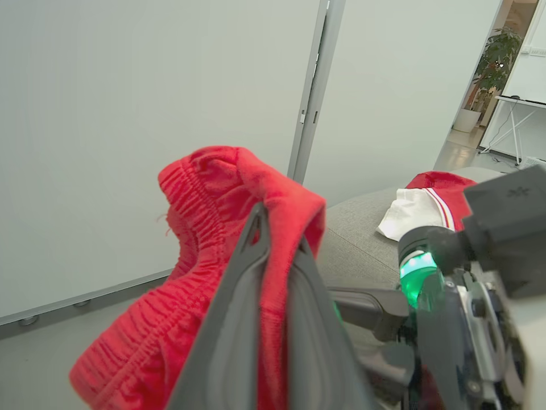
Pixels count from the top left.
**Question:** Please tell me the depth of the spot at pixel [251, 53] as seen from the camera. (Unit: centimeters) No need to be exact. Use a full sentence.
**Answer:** The camera is separated from the spot at pixel [251, 53] by 59 cm.

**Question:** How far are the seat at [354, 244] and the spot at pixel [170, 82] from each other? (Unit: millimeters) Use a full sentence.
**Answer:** A string stretched from the seat at [354, 244] to the spot at pixel [170, 82] would measure 461 mm.

